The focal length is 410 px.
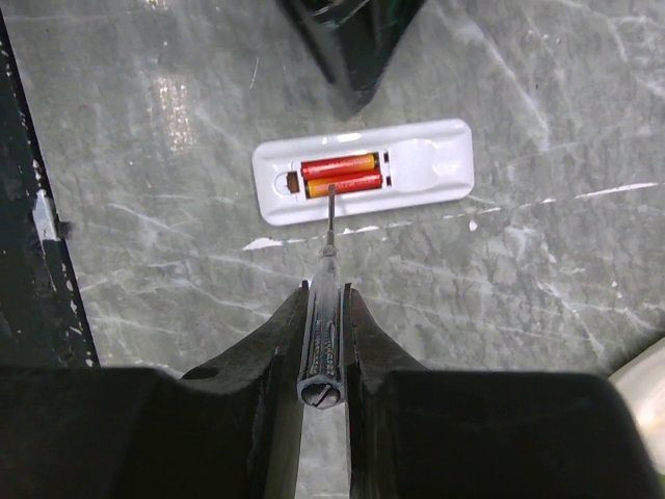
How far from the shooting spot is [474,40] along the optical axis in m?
0.251

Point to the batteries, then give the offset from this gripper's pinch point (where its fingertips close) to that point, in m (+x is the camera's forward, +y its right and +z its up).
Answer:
[341, 177], offset (0.089, 0.006, 0.059)

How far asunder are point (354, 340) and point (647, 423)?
0.268 metres

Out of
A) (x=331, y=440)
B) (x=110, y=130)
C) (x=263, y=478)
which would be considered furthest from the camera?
(x=331, y=440)

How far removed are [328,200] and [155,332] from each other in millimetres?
140

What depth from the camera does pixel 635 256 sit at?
0.294m

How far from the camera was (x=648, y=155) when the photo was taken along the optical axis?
0.920 feet

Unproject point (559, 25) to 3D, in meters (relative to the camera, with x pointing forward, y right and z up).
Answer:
(0.255, 0.139, 0.140)

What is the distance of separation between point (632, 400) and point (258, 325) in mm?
250

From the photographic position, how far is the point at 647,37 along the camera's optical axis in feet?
0.867

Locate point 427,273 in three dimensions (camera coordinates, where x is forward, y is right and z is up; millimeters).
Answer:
(276, 59, -18)

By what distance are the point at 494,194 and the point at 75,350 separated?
288mm

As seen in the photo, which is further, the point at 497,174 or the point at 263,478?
the point at 497,174

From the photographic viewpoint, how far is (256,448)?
2.37 inches

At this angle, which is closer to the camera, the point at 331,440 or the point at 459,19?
the point at 459,19

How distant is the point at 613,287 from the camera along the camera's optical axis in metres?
0.297

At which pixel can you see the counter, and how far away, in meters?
(540, 312), 0.293 meters

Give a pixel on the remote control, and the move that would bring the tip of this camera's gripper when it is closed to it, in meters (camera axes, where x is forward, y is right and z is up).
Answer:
(436, 166), offset (0.093, 0.063, 0.066)

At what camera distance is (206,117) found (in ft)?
0.788

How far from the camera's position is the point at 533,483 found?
0.029 metres
